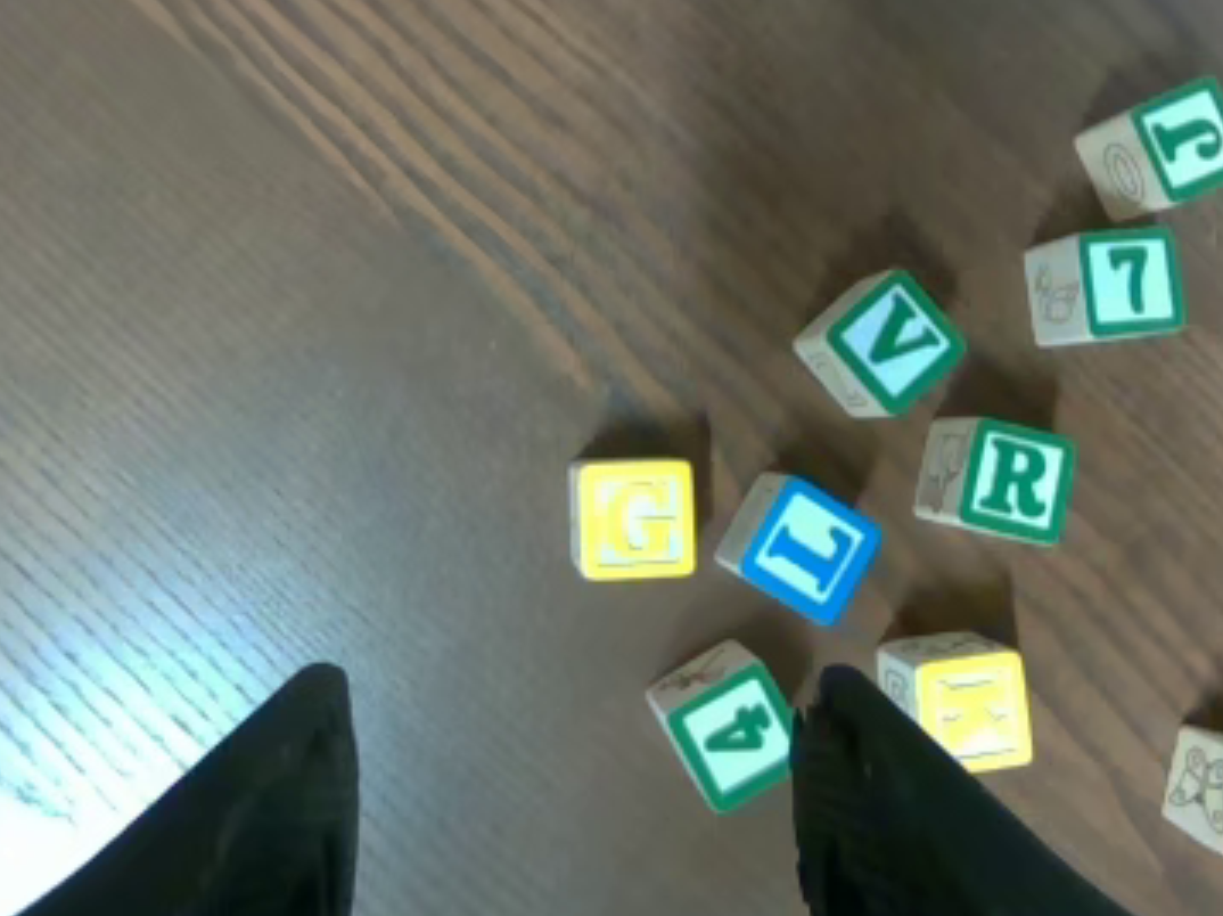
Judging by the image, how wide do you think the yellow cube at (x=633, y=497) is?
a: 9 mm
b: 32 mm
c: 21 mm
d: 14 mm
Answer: b
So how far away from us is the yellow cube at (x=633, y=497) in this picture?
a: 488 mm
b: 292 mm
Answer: b
